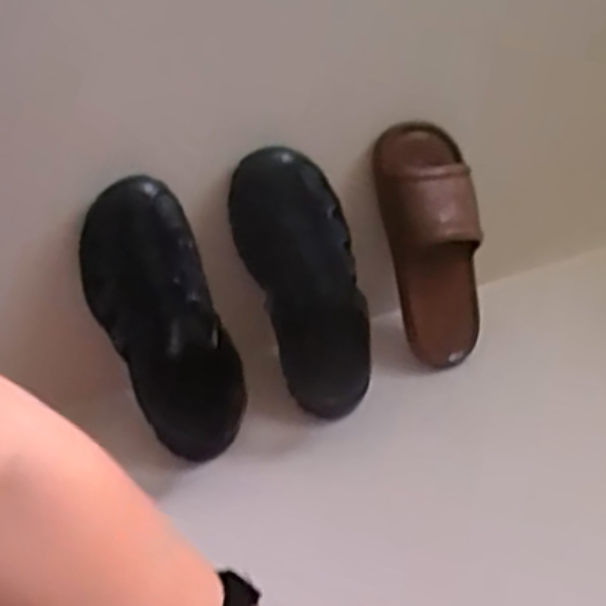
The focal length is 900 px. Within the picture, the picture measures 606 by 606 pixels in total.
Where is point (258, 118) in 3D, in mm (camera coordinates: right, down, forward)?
(-44, -185, 897)

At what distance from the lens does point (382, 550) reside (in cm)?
103.5

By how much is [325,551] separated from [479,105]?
558 mm

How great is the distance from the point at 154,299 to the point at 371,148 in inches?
12.02

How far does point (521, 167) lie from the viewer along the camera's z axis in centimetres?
120.2

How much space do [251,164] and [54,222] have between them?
0.698ft

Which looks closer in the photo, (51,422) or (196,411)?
(51,422)

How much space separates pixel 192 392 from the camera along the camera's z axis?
889 millimetres

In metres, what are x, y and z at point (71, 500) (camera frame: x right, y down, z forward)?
(-0.087, 0.074, 0.341)

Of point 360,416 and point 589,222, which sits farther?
point 589,222

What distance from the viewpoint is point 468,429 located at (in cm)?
108.2

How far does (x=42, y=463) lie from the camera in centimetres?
33.5

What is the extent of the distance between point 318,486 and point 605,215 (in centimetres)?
58.0

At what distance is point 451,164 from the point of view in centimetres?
101.2

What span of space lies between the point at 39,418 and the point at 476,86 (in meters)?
0.828

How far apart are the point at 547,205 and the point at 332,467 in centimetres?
49.9

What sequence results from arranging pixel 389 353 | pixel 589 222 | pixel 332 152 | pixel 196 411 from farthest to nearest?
pixel 589 222
pixel 389 353
pixel 332 152
pixel 196 411

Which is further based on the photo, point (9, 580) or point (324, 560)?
point (324, 560)

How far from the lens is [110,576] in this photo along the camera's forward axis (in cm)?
34.6

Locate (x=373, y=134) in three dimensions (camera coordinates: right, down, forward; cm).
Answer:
(7.9, -18.9, 100.6)

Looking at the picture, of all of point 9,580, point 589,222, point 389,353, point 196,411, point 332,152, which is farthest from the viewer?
point 589,222

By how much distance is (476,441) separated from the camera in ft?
3.538

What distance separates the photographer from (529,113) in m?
1.081
